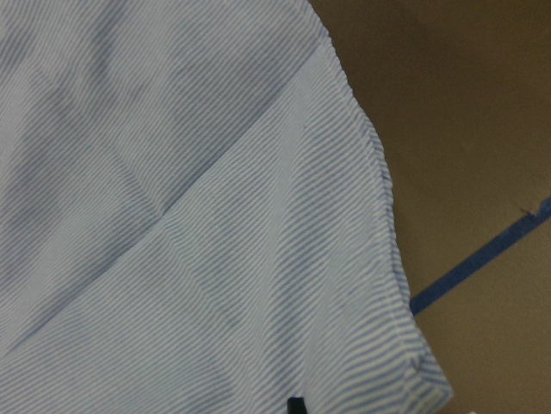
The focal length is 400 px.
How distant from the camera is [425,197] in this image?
0.778ft

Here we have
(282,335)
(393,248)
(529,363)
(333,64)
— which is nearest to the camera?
(393,248)

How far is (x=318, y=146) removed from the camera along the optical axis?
0.216 meters

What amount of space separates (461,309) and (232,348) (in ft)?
0.463

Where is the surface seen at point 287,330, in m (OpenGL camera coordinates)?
(0.006, -0.063, -0.200)

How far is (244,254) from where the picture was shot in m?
0.231

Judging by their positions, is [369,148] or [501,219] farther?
[501,219]

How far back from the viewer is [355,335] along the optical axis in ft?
0.504

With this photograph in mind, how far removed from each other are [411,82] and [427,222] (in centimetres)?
8.2

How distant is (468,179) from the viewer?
23.2 centimetres

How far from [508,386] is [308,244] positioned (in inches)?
6.50

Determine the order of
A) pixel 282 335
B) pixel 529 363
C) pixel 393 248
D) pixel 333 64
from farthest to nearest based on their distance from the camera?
pixel 529 363, pixel 333 64, pixel 282 335, pixel 393 248

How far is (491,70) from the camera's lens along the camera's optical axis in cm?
22.1

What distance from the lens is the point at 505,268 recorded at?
23.8 cm

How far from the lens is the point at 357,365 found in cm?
14.7

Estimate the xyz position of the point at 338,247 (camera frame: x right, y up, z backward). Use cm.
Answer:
(3.2, -2.2, -20.4)

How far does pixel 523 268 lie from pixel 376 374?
149 millimetres

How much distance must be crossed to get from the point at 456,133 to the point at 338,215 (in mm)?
87

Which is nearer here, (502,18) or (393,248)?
(393,248)

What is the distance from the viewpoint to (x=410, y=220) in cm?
24.0

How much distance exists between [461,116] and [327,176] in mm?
86

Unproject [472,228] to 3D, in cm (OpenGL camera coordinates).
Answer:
(11.6, -1.4, -23.7)

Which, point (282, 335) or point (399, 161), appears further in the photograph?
point (399, 161)
